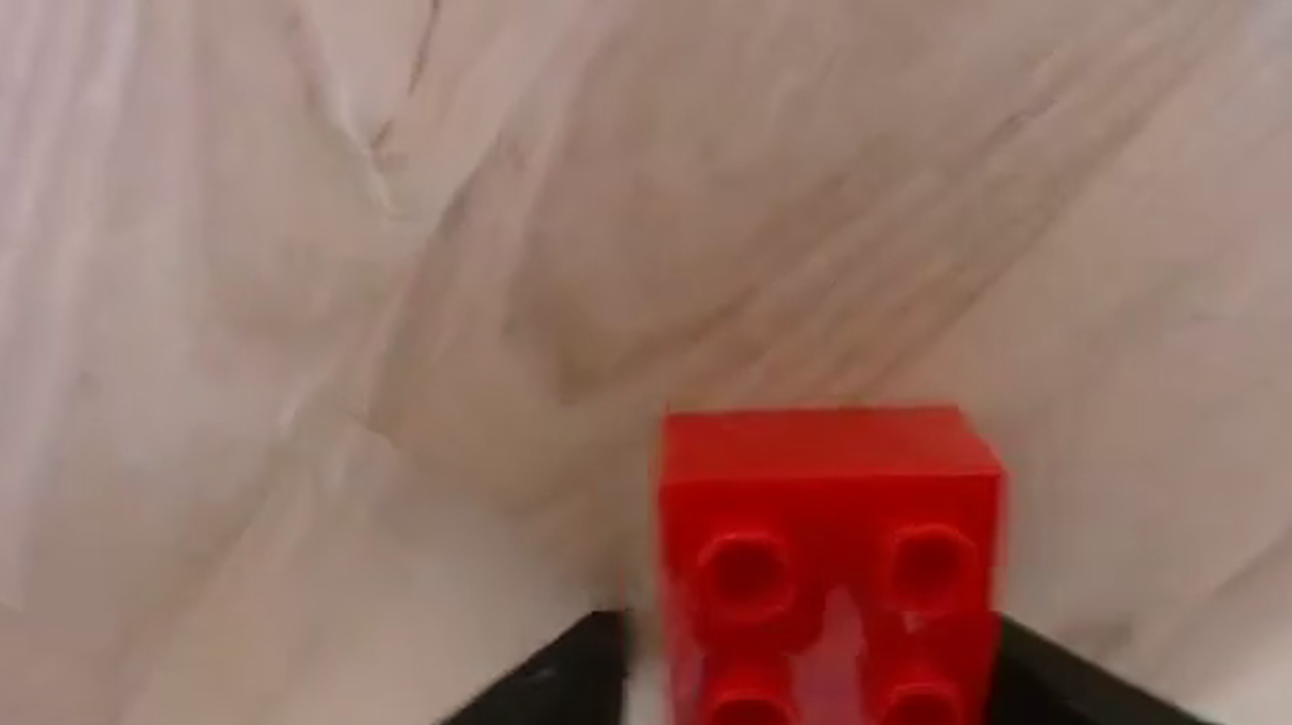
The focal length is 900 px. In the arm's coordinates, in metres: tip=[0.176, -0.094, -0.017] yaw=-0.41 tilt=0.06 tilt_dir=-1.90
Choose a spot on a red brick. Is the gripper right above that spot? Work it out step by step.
Red brick: pixel (829, 681)
Where the gripper would land: (781, 654)
Error right in the image ≈ 0.002 m
Error up in the image ≈ 0.012 m (as if seen from straight overhead; perspective puts the point's pixel below the landing spot)
Image right, in the arm's axes = (cos(yaw), sin(yaw)) = (cos(-0.41), sin(-0.41)) = (0.917, -0.399)
Image up, in the arm's axes = (-sin(yaw), cos(yaw)) = (0.399, 0.917)
Move = error right × image right + error up × image up = 0.002 × (0.917, -0.399) + 0.012 × (0.399, 0.917) = (0.007, 0.010) m
New position = tip + move = (0.176, -0.094) + (0.007, 0.010) = (0.183, -0.084) m
Distance to move = √(0.007² + 0.010²) = 0.012 m
Lined up (within 0.02 m)? 0.012 < 0.02, so yes
